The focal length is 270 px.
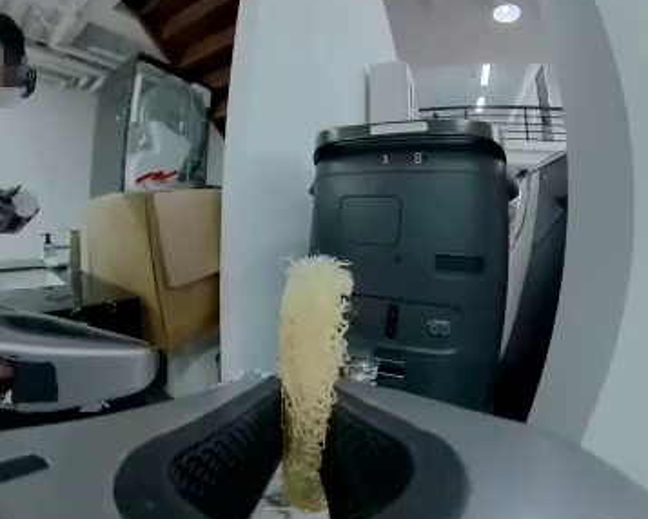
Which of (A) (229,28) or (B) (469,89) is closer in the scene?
(A) (229,28)

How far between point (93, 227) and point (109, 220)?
0.560 feet

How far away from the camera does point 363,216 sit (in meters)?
0.711

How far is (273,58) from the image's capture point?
81.3 cm

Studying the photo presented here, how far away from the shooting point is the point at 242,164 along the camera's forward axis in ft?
2.530

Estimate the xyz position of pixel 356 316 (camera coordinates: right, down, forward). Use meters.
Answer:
(0.088, 0.153, 0.728)

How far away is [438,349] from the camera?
0.655 meters

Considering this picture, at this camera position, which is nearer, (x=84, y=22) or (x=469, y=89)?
(x=84, y=22)

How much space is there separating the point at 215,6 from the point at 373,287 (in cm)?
220.8

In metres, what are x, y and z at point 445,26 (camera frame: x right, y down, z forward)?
(2.119, -3.824, 3.522)

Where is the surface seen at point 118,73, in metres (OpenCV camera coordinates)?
(-1.262, -1.158, 1.217)

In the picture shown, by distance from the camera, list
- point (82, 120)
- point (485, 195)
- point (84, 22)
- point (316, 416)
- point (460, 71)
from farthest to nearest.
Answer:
point (460, 71) → point (82, 120) → point (84, 22) → point (485, 195) → point (316, 416)

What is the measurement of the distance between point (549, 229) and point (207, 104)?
2.032m

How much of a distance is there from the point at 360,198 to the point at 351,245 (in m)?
0.128

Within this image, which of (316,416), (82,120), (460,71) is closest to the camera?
(316,416)

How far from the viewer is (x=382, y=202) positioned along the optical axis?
690 mm

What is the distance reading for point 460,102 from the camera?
14.371 feet

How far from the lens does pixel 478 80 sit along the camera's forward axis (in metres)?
4.042

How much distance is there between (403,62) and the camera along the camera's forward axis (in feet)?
5.515

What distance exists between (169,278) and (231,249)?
0.676ft

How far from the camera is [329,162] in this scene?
0.752 m

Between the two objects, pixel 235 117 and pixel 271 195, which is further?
pixel 271 195

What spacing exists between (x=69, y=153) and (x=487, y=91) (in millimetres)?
6445
